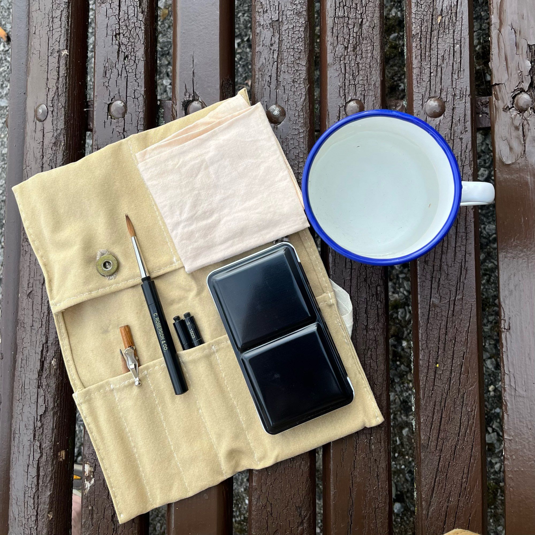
The enamel mug width? Measure in m.
0.093 m
Whats the length of the paintbrush
Measure in m.
0.121 m
Before I do anything, I need to know how wide the cream cloth flap is. Measure in m.
0.088 m
How long is the black watercolour palette in reality? Measure in m.
0.109 m
will need to grip the canvas tool roll, how wide is it
Measure in m.
0.183 m
I'm curious how wide the paintbrush is. Measure in m.
0.008 m
